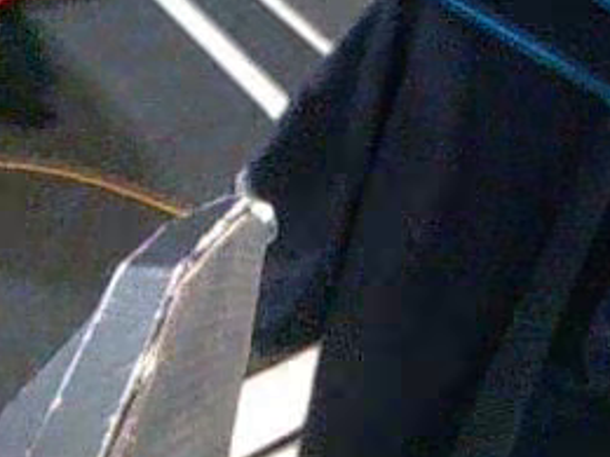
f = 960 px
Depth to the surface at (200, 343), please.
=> Around 9.3 cm.
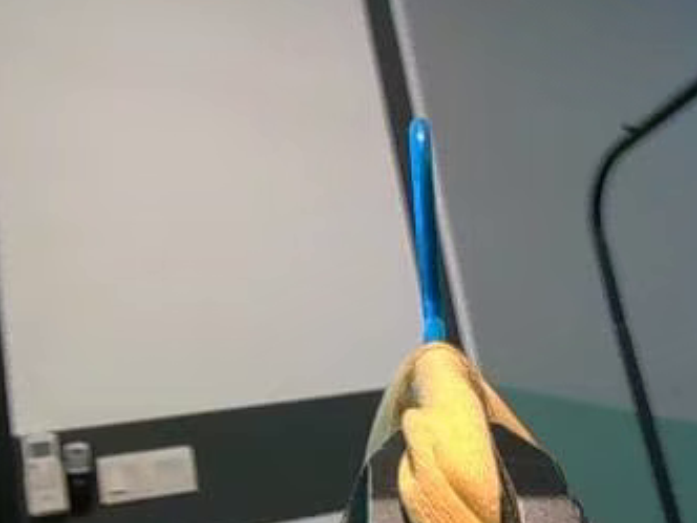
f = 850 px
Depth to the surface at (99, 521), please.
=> Around 129.3 cm.
